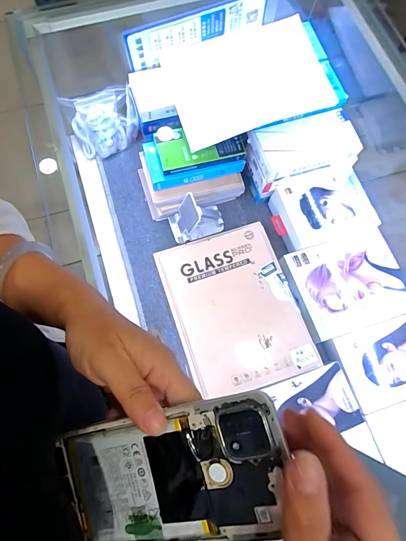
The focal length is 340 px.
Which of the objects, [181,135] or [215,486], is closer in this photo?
[215,486]

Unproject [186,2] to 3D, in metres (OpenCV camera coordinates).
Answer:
(-0.029, -0.459, 0.574)

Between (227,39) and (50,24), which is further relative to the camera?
(227,39)

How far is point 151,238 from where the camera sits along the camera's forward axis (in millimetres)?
711

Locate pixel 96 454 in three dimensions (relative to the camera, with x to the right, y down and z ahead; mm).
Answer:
(-68, 116, 208)

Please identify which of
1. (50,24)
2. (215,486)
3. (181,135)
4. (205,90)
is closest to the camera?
(215,486)

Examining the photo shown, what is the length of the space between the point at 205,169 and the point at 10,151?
159.5cm

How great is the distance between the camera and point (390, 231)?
2.284ft

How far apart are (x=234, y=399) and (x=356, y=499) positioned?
68 mm

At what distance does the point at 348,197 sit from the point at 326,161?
0.282 ft

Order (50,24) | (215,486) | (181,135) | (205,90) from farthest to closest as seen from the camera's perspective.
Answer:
(205,90) > (181,135) > (50,24) > (215,486)

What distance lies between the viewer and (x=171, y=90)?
0.755m

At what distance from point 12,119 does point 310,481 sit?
201.1 cm

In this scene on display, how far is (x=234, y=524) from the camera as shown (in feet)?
0.601

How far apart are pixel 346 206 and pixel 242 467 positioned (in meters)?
0.617

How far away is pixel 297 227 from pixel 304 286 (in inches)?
4.84

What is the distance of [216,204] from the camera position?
73.9 cm

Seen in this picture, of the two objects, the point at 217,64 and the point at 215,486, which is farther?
the point at 217,64

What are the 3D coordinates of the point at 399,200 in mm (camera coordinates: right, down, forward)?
(395, -141, 709)

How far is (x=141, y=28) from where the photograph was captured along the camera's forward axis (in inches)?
23.27

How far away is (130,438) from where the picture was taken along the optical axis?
20.2 centimetres

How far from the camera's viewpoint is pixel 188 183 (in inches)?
27.20

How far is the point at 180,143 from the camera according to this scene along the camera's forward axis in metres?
0.674
